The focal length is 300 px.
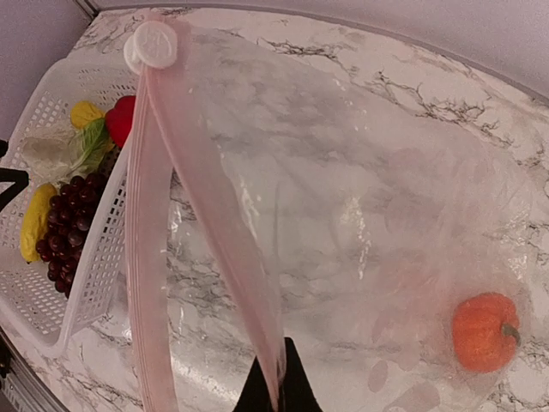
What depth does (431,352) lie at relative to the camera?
0.819 ft

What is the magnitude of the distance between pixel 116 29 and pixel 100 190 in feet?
1.275

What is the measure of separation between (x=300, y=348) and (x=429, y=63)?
0.387m

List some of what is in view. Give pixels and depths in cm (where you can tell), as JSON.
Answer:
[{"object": "orange round fruit", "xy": [485, 331], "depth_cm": 22.6}, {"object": "pinkish zipper", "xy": [214, 232]}, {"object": "zip-top bag", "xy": [360, 215], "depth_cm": 30.1}]

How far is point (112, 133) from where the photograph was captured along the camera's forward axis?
1.059 feet

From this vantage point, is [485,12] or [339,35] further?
[339,35]

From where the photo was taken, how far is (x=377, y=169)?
12.16 inches

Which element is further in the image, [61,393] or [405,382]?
[61,393]

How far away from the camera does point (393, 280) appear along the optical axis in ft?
0.912

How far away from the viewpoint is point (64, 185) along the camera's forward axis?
0.325 metres

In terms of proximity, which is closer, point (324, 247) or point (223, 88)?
point (324, 247)

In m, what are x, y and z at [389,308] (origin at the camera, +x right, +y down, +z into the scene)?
(0.124, 0.107, 0.272)

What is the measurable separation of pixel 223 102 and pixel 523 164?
39.7 centimetres

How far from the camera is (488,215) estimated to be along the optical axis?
0.269m

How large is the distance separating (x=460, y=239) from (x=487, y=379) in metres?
0.169

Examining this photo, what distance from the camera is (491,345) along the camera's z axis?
0.220 meters

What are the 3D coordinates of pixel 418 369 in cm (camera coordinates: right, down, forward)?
(15.8, 17.3, 24.8)

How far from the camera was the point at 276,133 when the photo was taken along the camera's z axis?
13.53 inches
